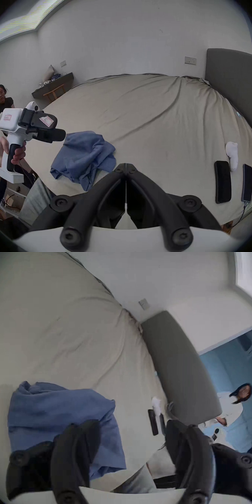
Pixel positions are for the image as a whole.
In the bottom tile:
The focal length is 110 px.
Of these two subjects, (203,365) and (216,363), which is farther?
(216,363)

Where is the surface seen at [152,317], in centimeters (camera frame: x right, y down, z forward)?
(37.9, -90.3, 136.6)

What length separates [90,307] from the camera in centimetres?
44.5

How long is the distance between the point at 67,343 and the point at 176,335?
1.178 meters

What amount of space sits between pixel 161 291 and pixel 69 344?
4.604ft

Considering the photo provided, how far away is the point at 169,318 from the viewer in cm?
119.3

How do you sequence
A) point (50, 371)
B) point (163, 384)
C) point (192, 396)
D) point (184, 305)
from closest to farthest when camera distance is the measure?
1. point (50, 371)
2. point (192, 396)
3. point (163, 384)
4. point (184, 305)

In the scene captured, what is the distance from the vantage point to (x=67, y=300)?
306mm

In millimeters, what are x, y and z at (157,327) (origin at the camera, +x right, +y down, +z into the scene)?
(417, -672, 1258)

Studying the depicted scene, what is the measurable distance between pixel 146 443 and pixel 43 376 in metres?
0.446

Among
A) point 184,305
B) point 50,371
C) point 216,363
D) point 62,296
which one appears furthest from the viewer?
point 216,363

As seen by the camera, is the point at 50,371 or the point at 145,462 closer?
the point at 50,371

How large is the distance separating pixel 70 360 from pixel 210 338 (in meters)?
1.343

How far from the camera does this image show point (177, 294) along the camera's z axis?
102.4cm

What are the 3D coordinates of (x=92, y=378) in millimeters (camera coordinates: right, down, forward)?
(-98, 2, 304)

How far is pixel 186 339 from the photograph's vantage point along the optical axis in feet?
3.256

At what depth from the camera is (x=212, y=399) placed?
70.8 centimetres

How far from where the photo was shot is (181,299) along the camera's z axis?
3.591 ft

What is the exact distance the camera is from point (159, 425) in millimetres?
615

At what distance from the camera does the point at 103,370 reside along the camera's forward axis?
36.4 centimetres

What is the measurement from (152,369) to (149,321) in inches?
33.12

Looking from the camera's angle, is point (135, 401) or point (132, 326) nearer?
point (135, 401)

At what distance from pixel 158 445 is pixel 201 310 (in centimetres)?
165.4
